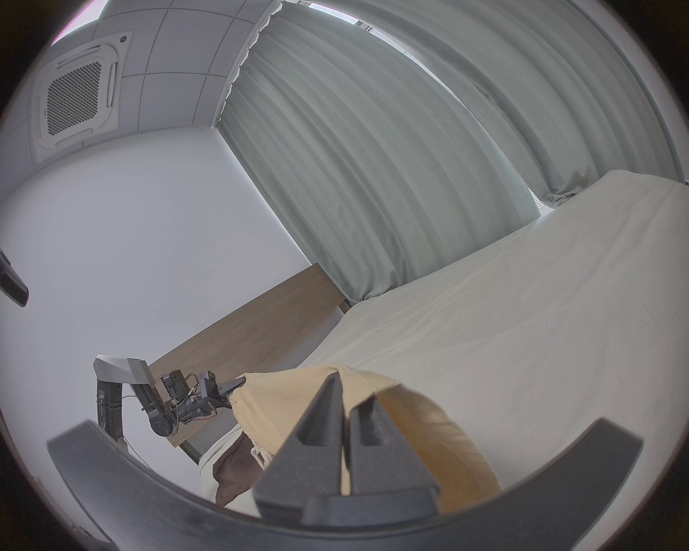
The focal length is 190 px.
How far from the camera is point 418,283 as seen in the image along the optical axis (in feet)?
3.448

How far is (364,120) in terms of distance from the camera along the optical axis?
0.884m

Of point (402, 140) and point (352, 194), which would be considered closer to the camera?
point (402, 140)

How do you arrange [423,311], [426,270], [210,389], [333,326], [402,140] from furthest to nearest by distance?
[333,326]
[426,270]
[402,140]
[423,311]
[210,389]

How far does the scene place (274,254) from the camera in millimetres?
1446

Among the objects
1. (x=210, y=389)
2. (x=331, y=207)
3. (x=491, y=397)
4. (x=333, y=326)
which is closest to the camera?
(x=491, y=397)

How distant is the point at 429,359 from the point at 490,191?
87.5 cm

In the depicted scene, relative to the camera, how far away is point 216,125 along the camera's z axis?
149.4cm

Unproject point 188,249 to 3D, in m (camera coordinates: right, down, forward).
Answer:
(-1.056, -0.180, 1.034)

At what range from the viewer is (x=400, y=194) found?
1001 mm

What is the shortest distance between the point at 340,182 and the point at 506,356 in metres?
1.199

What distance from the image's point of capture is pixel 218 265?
1.132 meters

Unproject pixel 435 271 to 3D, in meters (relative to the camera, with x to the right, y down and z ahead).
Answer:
(0.551, -0.027, 1.059)

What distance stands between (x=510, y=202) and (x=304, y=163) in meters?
1.324

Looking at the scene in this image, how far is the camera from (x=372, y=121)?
0.869 meters

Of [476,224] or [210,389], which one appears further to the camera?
[476,224]

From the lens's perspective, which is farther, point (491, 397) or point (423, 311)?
point (423, 311)

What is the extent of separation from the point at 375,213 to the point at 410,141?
483 millimetres

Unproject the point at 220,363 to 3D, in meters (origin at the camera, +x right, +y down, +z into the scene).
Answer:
(-0.652, 0.463, 0.818)

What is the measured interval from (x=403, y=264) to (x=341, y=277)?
1.738ft

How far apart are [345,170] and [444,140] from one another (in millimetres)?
624

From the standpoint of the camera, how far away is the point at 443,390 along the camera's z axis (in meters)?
0.331

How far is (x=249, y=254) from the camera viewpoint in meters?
1.310
